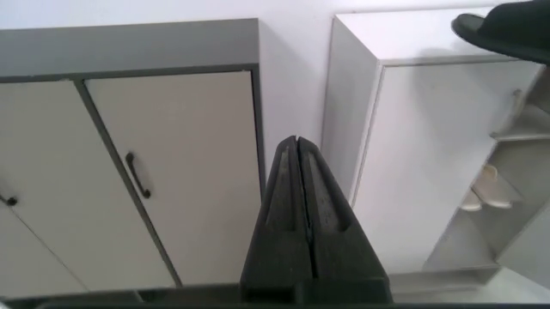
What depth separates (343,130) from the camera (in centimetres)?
63.9

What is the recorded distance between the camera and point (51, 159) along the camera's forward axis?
0.508m

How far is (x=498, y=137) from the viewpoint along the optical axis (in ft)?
1.752

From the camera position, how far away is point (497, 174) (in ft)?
2.698

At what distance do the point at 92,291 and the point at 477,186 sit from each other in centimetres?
115.0

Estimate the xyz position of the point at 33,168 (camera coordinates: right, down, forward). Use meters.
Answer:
(-0.448, 0.018, 0.518)

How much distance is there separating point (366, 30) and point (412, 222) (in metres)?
0.472

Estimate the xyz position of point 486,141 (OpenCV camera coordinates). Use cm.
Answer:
(41.4, -3.5, 54.4)

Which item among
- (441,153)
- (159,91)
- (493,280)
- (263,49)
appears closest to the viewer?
(159,91)

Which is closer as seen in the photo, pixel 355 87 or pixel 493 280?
pixel 355 87

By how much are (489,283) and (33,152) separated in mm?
1354

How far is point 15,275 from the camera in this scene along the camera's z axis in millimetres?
742

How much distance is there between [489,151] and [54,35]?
922 mm

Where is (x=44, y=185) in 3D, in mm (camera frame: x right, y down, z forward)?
(-452, 53, 548)

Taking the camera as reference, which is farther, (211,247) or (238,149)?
(211,247)

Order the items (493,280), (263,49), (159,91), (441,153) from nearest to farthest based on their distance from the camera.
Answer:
(159,91) → (441,153) → (263,49) → (493,280)

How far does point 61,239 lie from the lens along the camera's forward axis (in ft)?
2.161

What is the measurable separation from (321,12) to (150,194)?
559 mm

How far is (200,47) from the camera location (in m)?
0.487

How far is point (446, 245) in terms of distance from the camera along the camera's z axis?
36.57 inches

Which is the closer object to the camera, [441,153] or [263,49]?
[441,153]

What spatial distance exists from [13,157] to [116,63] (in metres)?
0.269

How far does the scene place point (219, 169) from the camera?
55.1cm
